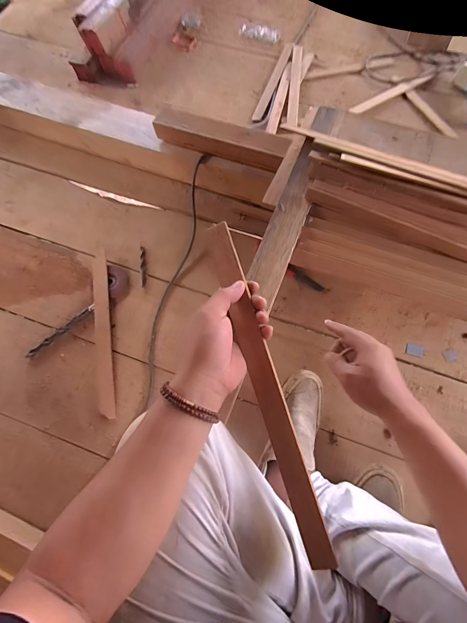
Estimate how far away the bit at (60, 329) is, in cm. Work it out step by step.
Edge pixels: (25, 357), (94, 307)
True span ≈ 18.8 cm
Span in the image = √((94 - 25)² + (357 - 307)²) = 85 px
Focal length ≈ 310 px
Depth = focal length · true span / span in the image = 310 · 18.8 / 85 = 68.6 cm
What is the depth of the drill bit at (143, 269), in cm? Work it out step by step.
Edge pixels: (143, 246), (144, 288)
True span ≈ 10.2 cm
Span in the image = √((144 - 143)² + (288 - 246)²) = 42 px
Depth = focal length · true span / span in the image = 310 · 10.2 / 42 = 75.3 cm
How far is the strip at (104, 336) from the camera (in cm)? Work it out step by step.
Edge pixels: (98, 253), (108, 419)
True span ≈ 36.9 cm
Span in the image = √((108 - 98)² + (419 - 253)²) = 166 px
Depth = focal length · true span / span in the image = 310 · 36.9 / 166 = 68.9 cm
